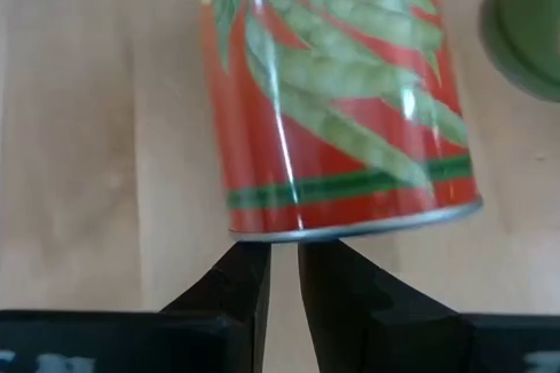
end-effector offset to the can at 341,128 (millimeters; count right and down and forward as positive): (9, -38, -25)
